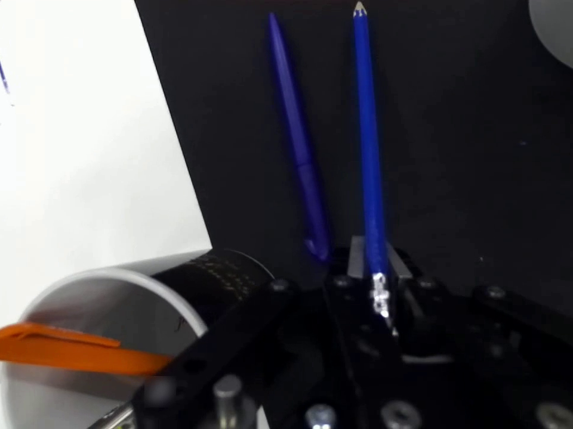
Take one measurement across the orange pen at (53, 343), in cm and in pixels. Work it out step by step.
True span ≈ 1.4 cm
Edges: (51, 367), (56, 328)
Span in the image = √((56 - 51)² + (367 - 328)²) = 39 px
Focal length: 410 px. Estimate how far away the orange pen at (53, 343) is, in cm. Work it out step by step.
Depth = focal length · true span / span in the image = 410 · 1.4 / 39 = 14.7 cm
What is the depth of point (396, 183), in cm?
21.7
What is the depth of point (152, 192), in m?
0.248
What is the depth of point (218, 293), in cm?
16.0
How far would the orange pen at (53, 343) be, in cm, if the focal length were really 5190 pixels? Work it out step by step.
Depth = focal length · true span / span in the image = 5190 · 1.4 / 39 = 186.3 cm
